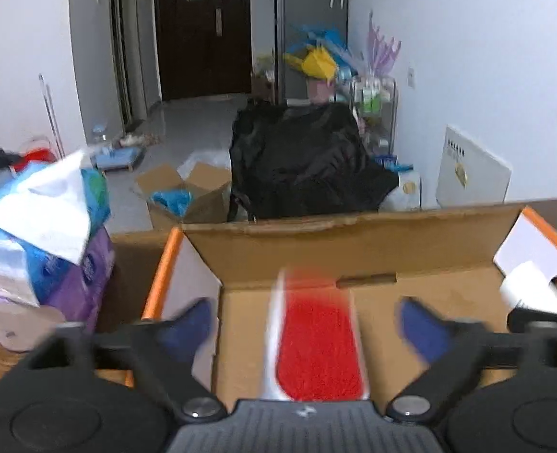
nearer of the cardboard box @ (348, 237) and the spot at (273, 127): the cardboard box @ (348, 237)
